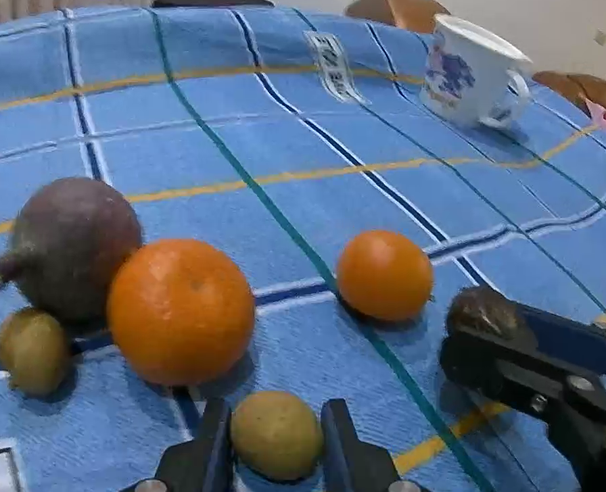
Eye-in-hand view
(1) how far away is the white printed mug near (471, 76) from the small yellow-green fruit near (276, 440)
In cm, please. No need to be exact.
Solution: 37 cm
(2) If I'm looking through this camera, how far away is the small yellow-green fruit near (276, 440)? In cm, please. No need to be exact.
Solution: 10 cm
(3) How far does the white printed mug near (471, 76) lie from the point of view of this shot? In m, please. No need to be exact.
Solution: 0.35 m
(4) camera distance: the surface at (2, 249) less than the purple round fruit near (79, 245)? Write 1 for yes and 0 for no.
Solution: 0
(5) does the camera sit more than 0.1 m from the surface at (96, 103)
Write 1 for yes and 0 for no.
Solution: 1
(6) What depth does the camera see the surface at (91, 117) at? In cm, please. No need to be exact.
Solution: 26 cm
